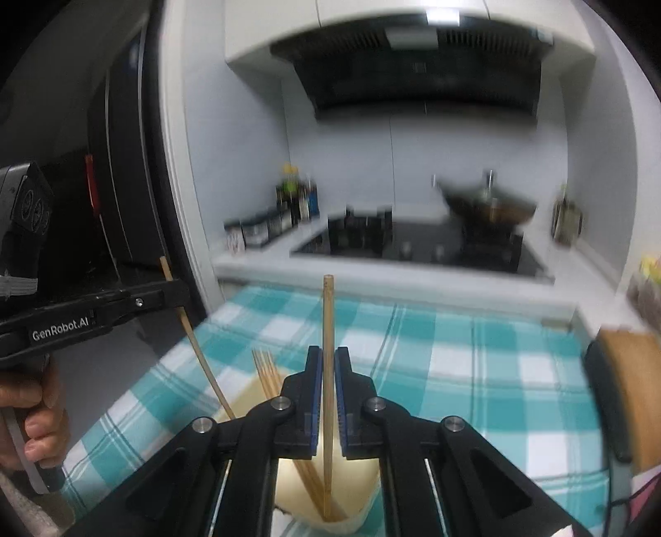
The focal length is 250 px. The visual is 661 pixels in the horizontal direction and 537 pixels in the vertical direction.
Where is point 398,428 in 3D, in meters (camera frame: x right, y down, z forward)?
(0.022, 0.043, 0.066)

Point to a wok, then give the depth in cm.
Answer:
[488,206], 52.3 cm

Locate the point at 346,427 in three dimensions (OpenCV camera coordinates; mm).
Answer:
(7, 46, 74)

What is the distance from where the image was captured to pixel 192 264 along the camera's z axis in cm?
71.2

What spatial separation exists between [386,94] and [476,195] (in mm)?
495

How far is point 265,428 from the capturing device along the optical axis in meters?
0.067

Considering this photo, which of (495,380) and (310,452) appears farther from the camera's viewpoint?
(495,380)

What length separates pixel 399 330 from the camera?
477 millimetres

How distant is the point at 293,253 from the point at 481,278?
20.28 inches

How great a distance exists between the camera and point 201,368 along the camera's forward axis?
1.426ft

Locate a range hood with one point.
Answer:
[417,62]

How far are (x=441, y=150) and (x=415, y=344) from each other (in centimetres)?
79.5

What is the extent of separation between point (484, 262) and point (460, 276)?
124 millimetres

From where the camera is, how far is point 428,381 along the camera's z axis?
0.361 metres

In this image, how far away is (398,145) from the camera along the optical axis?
2.885 ft

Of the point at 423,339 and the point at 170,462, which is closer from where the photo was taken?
the point at 170,462

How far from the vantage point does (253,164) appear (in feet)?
2.854

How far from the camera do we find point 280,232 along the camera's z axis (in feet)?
3.033

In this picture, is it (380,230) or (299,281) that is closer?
(299,281)
